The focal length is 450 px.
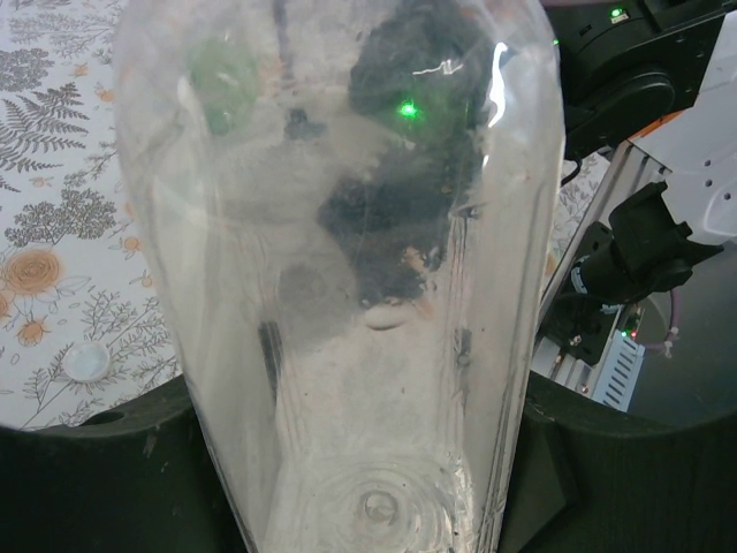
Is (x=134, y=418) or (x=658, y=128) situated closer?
(x=134, y=418)

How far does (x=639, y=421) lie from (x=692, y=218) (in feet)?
1.286

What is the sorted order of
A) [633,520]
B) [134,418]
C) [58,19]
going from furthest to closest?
1. [58,19]
2. [134,418]
3. [633,520]

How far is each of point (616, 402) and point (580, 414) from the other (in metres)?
0.465

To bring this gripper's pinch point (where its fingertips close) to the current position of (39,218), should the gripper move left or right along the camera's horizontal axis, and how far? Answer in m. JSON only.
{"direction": "left", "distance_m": 0.286}

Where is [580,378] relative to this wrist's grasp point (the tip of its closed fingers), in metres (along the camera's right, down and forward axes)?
(0.226, 0.087, 0.320)

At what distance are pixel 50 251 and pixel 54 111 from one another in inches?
6.43

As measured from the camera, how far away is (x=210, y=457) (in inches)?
3.41

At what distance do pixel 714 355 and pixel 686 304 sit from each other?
0.067m

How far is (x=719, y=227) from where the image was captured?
36.9 centimetres

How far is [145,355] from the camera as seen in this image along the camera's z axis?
0.363m

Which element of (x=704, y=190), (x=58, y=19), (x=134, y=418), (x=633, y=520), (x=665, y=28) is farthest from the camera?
(x=58, y=19)

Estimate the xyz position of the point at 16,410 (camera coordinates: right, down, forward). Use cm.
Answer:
(-25.0, 9.6, 32.1)

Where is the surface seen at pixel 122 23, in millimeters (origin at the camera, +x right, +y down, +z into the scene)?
(-285, -299, 526)

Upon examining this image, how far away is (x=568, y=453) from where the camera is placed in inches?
2.39

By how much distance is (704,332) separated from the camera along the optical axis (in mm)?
552

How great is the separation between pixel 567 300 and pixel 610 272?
5.5 centimetres

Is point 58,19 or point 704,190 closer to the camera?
point 704,190

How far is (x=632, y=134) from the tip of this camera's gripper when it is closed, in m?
0.185

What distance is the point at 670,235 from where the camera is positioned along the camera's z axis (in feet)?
1.298

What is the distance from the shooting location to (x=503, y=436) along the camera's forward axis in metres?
0.091

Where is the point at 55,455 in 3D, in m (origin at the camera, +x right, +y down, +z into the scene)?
(-0.032, 0.019, 0.047)

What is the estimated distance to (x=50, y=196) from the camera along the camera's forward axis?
15.87 inches

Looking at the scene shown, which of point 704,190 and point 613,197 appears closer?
point 704,190

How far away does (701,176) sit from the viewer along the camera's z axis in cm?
37.4

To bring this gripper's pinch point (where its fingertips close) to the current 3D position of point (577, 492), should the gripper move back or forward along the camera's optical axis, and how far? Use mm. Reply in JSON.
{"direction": "back", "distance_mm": 91}

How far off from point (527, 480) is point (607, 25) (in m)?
0.227
